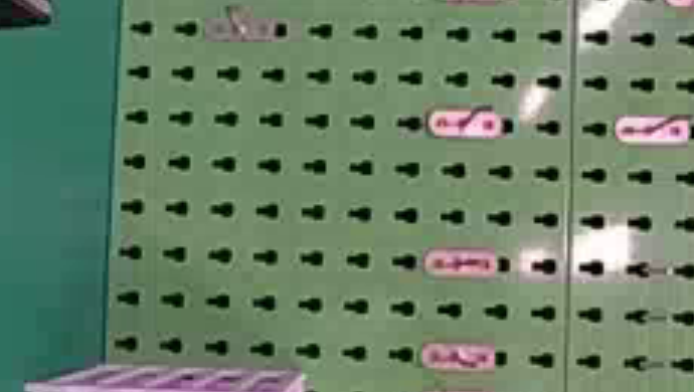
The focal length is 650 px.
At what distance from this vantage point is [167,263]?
2.327ft

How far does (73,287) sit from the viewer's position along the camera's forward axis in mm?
639

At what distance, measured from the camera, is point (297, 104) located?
0.726m

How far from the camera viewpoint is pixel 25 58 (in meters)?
0.562

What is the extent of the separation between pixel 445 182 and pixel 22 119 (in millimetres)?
407

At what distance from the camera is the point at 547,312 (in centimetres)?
69.6

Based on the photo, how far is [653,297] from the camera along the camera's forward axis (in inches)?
26.63

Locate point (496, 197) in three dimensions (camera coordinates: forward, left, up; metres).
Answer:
(0.700, -0.161, -0.003)

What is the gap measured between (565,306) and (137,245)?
0.471 metres

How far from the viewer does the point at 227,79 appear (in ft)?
2.467

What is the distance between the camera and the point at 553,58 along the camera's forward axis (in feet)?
2.348

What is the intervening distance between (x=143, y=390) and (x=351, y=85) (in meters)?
0.381

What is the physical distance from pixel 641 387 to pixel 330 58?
19.13 inches

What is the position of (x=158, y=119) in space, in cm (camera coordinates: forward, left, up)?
(73.2, 20.7, 8.3)

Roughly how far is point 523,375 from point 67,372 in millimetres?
463

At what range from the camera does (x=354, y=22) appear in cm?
73.4

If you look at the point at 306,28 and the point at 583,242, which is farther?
the point at 306,28

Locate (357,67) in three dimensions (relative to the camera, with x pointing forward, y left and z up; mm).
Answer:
(727, -12, 138)

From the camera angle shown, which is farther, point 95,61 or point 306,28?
point 306,28

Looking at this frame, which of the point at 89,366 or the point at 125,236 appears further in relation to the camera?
the point at 125,236

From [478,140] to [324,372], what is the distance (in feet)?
0.984
